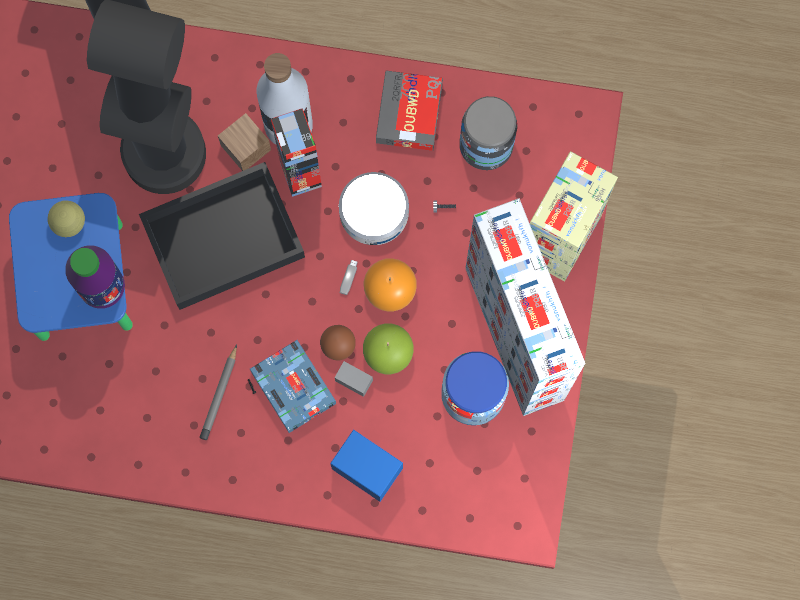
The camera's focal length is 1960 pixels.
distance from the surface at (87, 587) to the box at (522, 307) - 1.3 m
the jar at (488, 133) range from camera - 2.3 m
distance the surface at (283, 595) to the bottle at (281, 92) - 1.1 m
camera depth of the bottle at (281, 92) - 2.2 m
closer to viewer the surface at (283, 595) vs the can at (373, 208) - the can at (373, 208)
